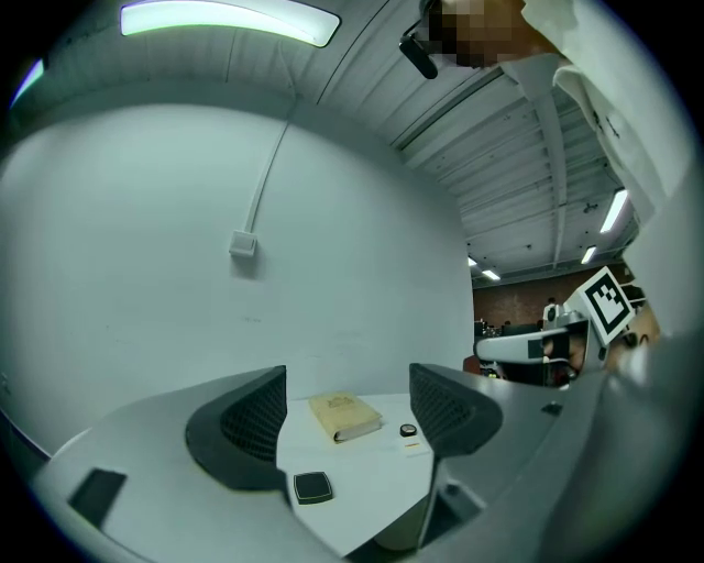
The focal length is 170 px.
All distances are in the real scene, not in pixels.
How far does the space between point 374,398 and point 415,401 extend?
2.376 feet

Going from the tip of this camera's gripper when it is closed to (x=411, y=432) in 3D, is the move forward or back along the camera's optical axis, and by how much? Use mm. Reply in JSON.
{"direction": "forward", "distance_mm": 264}

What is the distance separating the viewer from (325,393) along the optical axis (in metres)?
0.646

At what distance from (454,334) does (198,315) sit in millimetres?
1696

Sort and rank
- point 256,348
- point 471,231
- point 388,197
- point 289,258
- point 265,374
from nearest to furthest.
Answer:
point 265,374 → point 256,348 → point 289,258 → point 388,197 → point 471,231

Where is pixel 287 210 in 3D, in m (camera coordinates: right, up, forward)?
(-0.300, 0.340, 0.705)

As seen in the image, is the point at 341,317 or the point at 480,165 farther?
the point at 480,165

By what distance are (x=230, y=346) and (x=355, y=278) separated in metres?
0.623

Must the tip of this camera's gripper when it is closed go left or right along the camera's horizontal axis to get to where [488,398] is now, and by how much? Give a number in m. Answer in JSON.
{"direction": "right", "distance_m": 0.040}

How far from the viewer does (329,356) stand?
69.0cm

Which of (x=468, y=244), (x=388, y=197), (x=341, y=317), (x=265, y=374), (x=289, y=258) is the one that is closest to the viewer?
(x=265, y=374)

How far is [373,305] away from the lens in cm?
86.2

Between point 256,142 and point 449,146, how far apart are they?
1.709 meters

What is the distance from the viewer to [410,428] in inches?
15.44

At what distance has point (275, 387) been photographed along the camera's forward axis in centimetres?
7.3

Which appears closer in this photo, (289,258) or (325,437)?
(325,437)

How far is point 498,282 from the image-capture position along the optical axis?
181.20 inches

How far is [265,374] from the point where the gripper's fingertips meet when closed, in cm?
6.4

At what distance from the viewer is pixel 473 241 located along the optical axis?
307.0cm

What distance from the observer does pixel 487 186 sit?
1.615m

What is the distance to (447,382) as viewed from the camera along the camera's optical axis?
60 millimetres

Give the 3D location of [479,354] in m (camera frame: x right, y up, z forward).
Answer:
(0.149, -0.084, 0.158)

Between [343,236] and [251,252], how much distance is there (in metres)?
0.453

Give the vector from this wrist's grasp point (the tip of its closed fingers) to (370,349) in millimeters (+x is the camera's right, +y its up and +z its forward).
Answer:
(83, -281, 694)

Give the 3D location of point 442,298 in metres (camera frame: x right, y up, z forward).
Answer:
(0.734, -0.123, 1.244)

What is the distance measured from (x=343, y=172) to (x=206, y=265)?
910 millimetres

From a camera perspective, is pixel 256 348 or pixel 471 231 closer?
pixel 256 348
